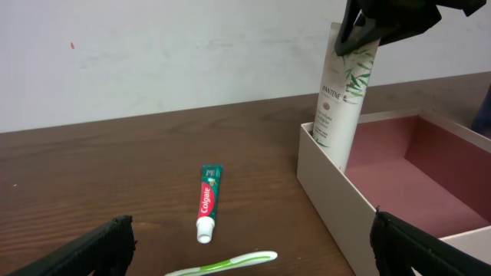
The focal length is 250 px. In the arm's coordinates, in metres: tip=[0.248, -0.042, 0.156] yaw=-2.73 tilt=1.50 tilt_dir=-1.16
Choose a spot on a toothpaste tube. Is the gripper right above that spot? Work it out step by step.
Toothpaste tube: at (210, 169)
Spot straight below the gripper: below the image
Gap right in the image ≈ -0.061 m
Gap up in the image ≈ 0.244 m
Image right, in the arm's axes = (cos(yaw), sin(yaw)) = (cos(-2.73), sin(-2.73)) = (-0.916, -0.400)
Image up, in the arm's axes = (-sin(yaw), cos(yaw)) = (0.400, -0.916)
Move = gap right × image right + gap up × image up = -0.061 × (-0.916, -0.400) + 0.244 × (0.400, -0.916) = (0.153, -0.199) m
Goal = tip + move = (0.248, -0.042) + (0.153, -0.199) = (0.401, -0.241) m
Length of the move = √(0.153² + (-0.199)²) = 0.251 m
Lined up (within 0.02 m)? 0.251 ≥ 0.02, so no
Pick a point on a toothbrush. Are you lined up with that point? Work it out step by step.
Toothbrush: at (255, 257)
Spot straight below the gripper: below the image
Gap right in the image ≈ 0.006 m
Gap up in the image ≈ 0.096 m
Image right, in the arm's axes = (cos(yaw), sin(yaw)) = (cos(-2.73), sin(-2.73)) = (-0.916, -0.400)
Image up, in the arm's axes = (-sin(yaw), cos(yaw)) = (0.400, -0.916)
Move = gap right × image right + gap up × image up = 0.006 × (-0.916, -0.400) + 0.096 × (0.400, -0.916) = (0.033, -0.090) m
Goal = tip + move = (0.248, -0.042) + (0.033, -0.090) = (0.281, -0.132) m
Length of the move = √(0.033² + (-0.090)²) = 0.096 m
Lined up (within 0.02 m)? 0.096 ≥ 0.02, so no
